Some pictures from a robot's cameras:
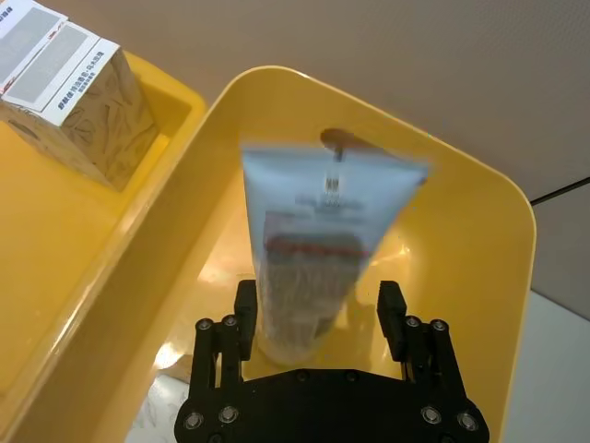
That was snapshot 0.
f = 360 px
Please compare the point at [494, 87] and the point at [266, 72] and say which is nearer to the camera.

The point at [494, 87]

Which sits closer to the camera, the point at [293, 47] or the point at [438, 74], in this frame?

The point at [438, 74]

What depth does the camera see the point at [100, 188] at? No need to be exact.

~11 in

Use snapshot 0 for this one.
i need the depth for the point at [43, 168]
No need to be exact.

~11 in

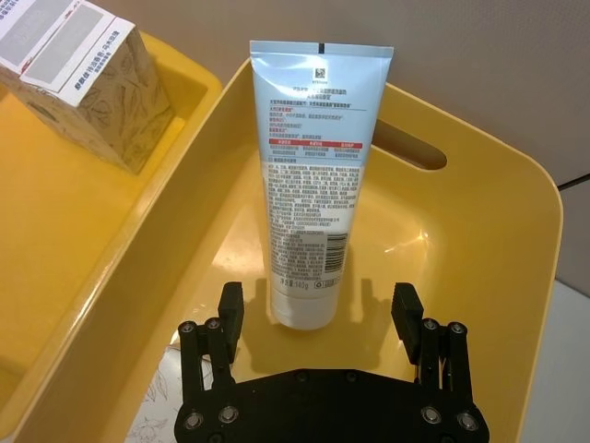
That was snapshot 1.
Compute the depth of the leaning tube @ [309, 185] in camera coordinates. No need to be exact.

~7 in

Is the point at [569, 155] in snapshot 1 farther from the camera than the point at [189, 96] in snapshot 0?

No

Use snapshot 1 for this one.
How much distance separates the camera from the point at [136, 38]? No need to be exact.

~8 in

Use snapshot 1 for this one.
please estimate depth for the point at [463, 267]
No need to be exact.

~11 in

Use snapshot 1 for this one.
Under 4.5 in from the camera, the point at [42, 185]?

No

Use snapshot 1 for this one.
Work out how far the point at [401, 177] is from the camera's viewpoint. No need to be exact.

~11 in

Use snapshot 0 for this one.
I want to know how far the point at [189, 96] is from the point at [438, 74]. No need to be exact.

~6 in

